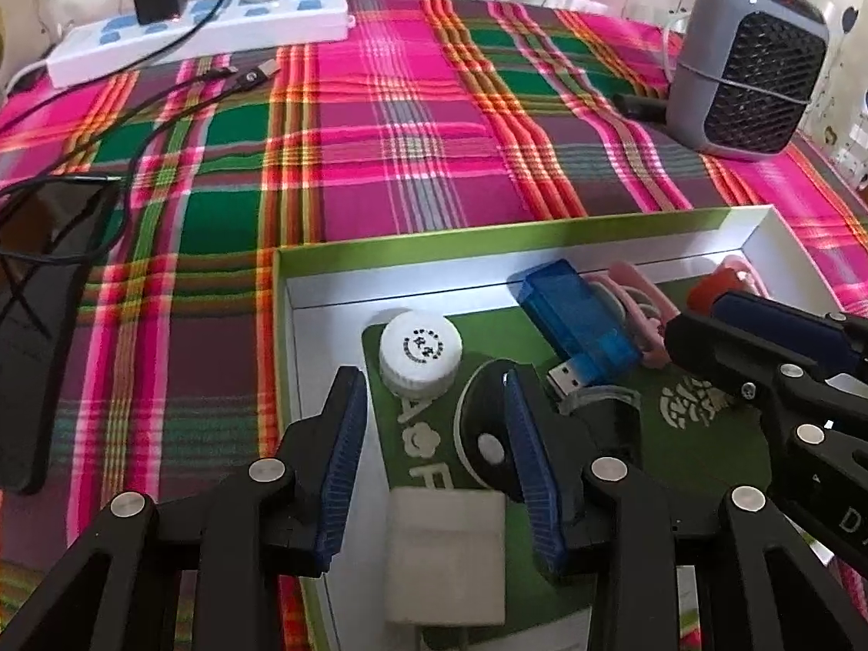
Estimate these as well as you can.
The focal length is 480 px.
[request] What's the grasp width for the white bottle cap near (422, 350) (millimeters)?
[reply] About 27 millimeters
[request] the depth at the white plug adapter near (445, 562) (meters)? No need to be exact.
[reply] About 0.11 meters
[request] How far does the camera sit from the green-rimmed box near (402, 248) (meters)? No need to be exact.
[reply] About 0.16 meters
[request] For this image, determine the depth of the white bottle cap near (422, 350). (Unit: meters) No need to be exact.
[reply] About 0.15 meters
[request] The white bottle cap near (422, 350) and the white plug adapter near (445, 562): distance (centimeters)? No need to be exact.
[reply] About 7 centimeters
